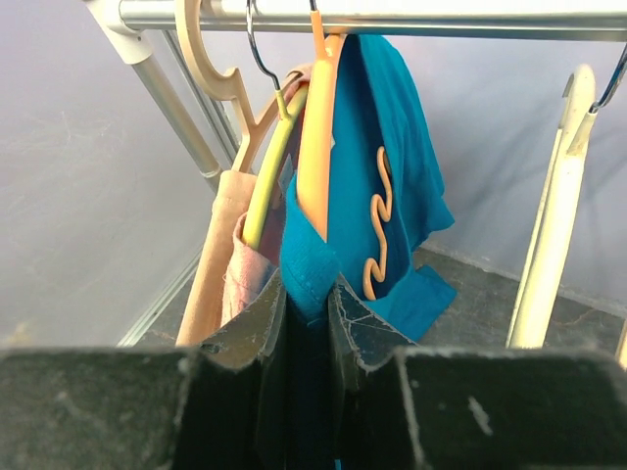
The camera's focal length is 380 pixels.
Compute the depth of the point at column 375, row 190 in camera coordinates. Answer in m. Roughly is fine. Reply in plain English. Looking through the camera, the point at column 375, row 190 is about 0.23m away.
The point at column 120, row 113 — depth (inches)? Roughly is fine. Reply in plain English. The point at column 120, row 113 sits 26in from the camera.
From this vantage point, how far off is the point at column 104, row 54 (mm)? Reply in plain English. Along the camera's viewing axis, the point at column 104, row 54 is 598mm out.
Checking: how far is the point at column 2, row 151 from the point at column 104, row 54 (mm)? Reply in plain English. The Euclidean distance from the point at column 2, row 151 to the point at column 104, row 54 measures 210mm.
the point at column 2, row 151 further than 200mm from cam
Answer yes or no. yes
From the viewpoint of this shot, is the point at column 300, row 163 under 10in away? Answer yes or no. yes
